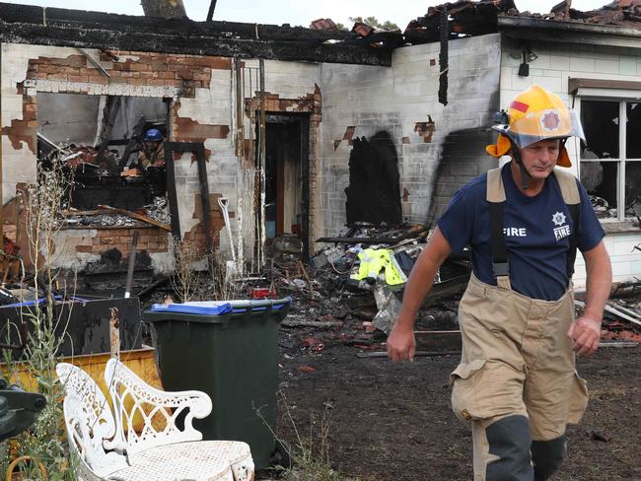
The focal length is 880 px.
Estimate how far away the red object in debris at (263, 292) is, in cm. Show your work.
Edges: (250, 293), (276, 292)
Actual size ~ 31.4 cm
Size in the image = sqrt((276 - 250)**2 + (293 - 292)**2) = 26 px
Distance from the camera = focal length * actual size / size in the image = 880 * 31.4 / 26 = 1062.8 cm
